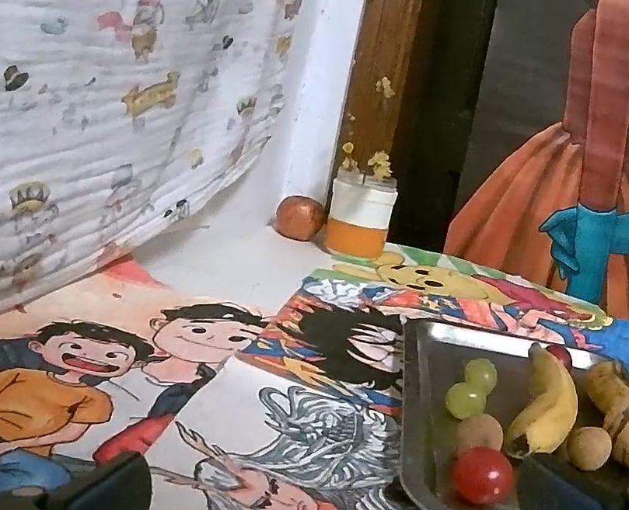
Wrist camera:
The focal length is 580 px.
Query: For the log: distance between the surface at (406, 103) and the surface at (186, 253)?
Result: 42.7 cm
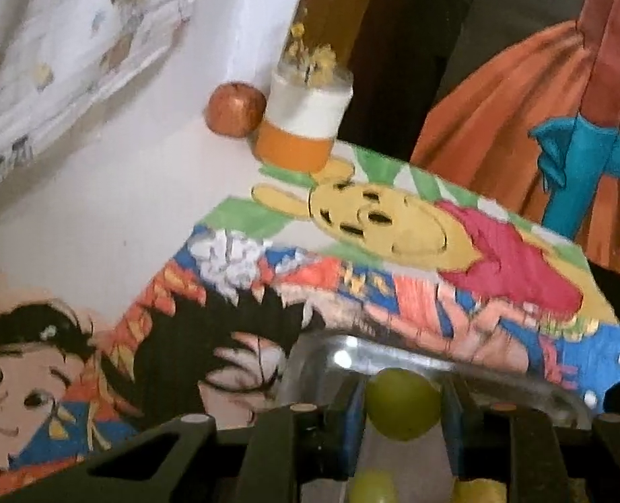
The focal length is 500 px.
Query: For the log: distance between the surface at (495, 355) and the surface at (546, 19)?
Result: 54.7 cm
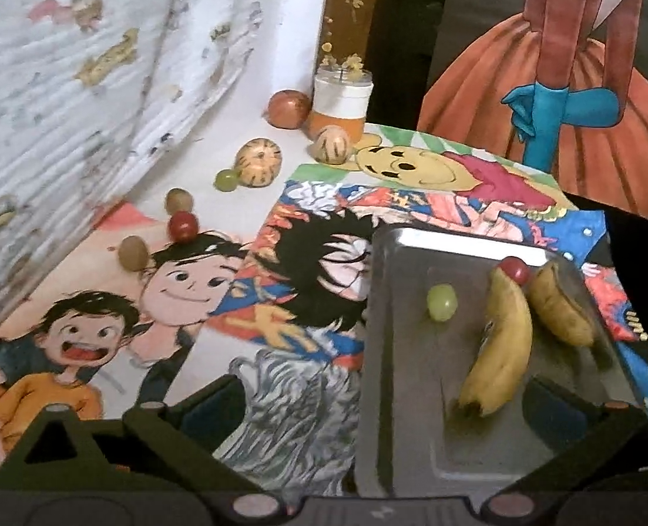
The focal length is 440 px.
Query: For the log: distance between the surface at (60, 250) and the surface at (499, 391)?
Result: 32.6 cm
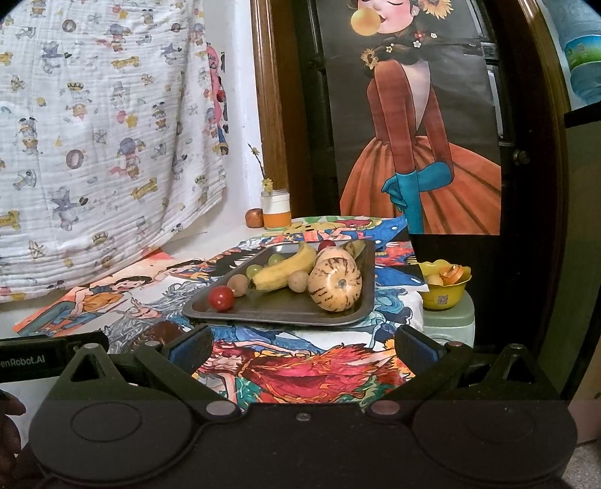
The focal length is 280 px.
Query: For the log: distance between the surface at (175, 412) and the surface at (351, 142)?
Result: 100.4 cm
